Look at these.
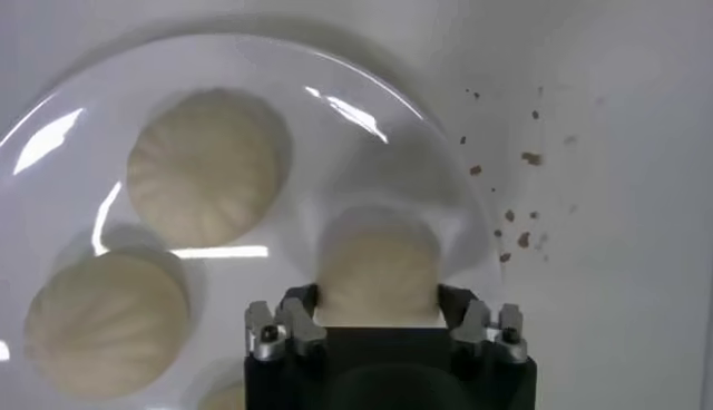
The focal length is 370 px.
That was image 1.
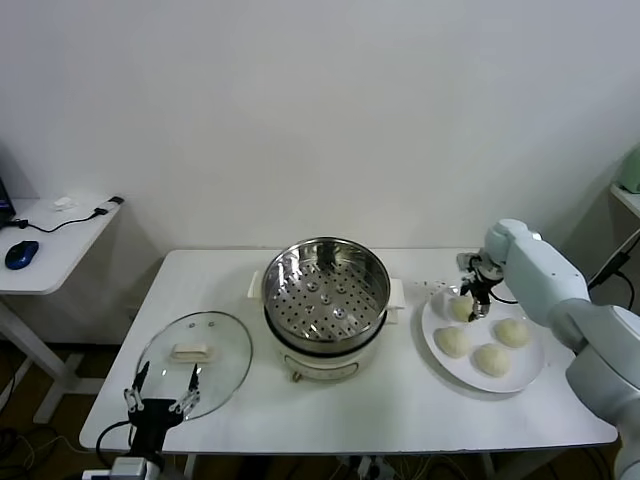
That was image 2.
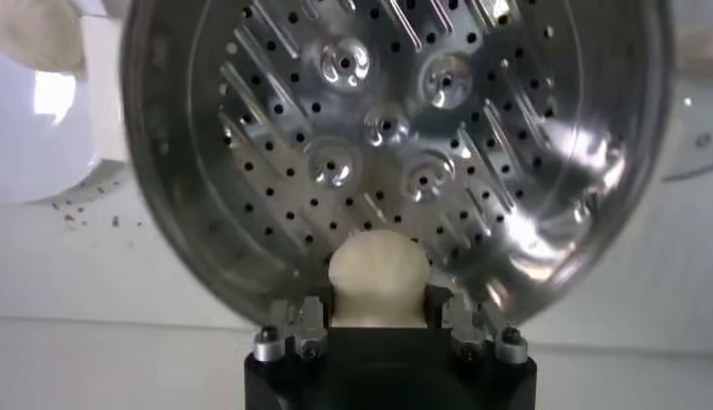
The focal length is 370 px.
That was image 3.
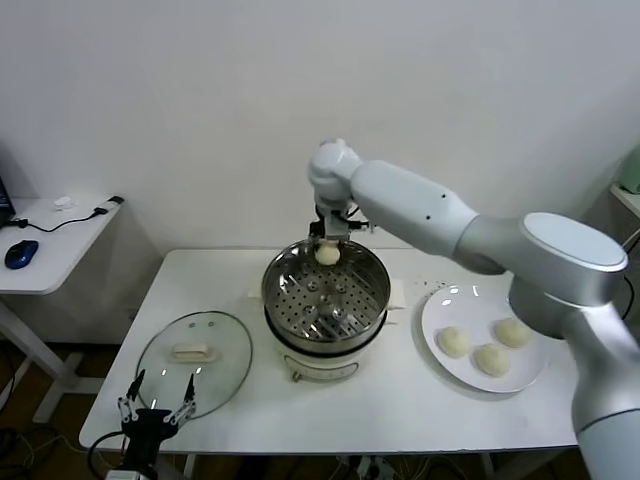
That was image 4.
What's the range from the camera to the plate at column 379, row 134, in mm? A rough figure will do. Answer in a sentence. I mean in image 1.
From where the picture was taken, the plate at column 379, row 134 is about 219 mm away.

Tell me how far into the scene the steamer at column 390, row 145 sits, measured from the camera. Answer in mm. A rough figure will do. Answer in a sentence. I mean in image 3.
The depth at the steamer at column 390, row 145 is 272 mm.

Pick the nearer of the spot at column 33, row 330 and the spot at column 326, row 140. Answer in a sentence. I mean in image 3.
Between the spot at column 33, row 330 and the spot at column 326, row 140, the one closer to the camera is the spot at column 326, row 140.

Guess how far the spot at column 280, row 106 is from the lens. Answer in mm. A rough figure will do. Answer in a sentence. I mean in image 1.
In camera coordinates, the spot at column 280, row 106 has a depth of 213 mm.

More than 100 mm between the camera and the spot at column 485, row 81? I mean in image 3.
yes

